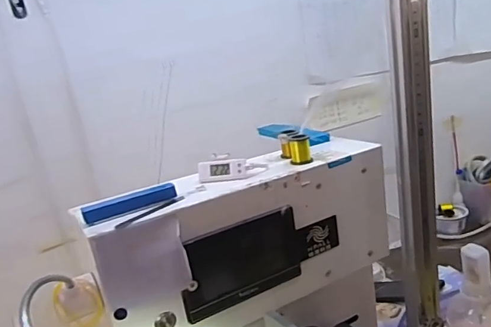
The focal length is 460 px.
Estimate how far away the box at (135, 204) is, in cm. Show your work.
Edge pixels: (82, 217), (176, 189)
Physical size: about 9.3 cm
Apparent size = sqrt((176 - 82)^2 + (217 - 189)^2) = 98 px
Depth = focal length * physical size / apparent size = 460 * 9.3 / 98 = 43.7 cm
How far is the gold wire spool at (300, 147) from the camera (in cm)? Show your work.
Edge pixels: (300, 132), (300, 165)
Physical size: about 3.8 cm
Apparent size = 165 - 132 = 33 px
Depth = focal length * physical size / apparent size = 460 * 3.8 / 33 = 53.0 cm
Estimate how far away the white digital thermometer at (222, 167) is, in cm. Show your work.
Edge pixels: (198, 171), (247, 166)
Physical size: about 5.4 cm
Apparent size = sqrt((247 - 198)^2 + (171 - 166)^2) = 49 px
Depth = focal length * physical size / apparent size = 460 * 5.4 / 49 = 50.7 cm
